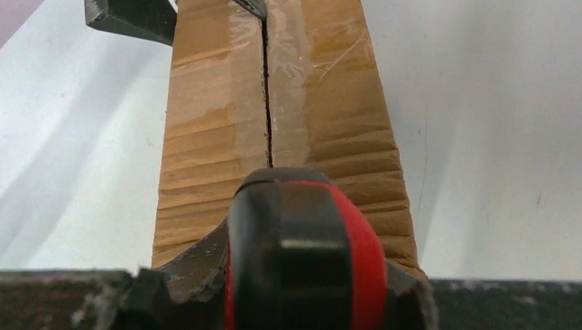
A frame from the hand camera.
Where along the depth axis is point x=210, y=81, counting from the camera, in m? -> ~0.248 m.
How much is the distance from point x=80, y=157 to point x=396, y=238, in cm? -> ~44.2 cm.
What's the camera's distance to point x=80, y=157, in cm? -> ~49.1 cm.
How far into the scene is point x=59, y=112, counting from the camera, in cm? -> ~53.3 cm.
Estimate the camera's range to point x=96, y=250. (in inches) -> ~16.9 in.
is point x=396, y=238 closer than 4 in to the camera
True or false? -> False.
